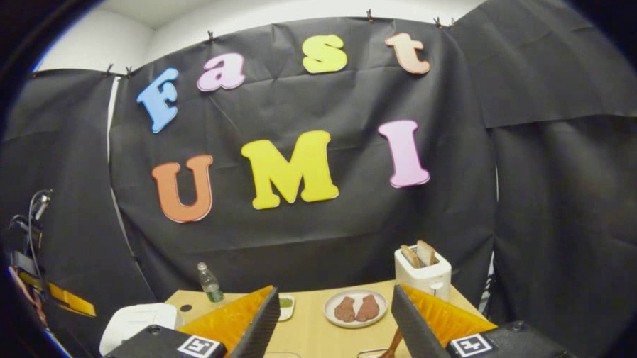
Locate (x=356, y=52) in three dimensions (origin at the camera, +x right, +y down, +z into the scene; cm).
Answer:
(17.7, -71.9, 95.1)

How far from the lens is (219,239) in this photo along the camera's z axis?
0.93 m

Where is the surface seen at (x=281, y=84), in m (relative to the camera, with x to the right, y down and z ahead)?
(-0.171, -0.498, 0.955)

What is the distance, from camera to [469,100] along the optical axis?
89.0cm

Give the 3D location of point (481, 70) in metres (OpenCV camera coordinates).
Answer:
(0.792, -0.652, 0.795)

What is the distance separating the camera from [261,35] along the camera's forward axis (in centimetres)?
95.6

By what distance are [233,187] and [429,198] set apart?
0.85m

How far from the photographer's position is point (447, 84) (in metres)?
0.91

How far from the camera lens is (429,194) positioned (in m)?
0.91

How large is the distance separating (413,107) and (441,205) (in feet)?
1.70

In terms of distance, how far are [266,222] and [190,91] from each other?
2.740ft

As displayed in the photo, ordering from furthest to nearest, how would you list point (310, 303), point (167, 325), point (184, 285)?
point (184, 285)
point (310, 303)
point (167, 325)

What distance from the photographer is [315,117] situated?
37.47 inches

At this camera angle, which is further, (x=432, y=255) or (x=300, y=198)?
(x=300, y=198)

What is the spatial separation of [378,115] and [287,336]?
1012mm

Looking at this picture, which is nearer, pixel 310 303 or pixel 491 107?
pixel 310 303

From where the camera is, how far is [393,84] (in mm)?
934

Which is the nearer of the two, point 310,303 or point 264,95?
point 310,303

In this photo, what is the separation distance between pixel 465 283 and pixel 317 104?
4.004 feet

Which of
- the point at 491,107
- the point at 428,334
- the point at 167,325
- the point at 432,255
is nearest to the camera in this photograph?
the point at 428,334

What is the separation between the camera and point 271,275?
922 mm

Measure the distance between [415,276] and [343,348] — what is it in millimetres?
305

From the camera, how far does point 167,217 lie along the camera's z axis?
3.031ft
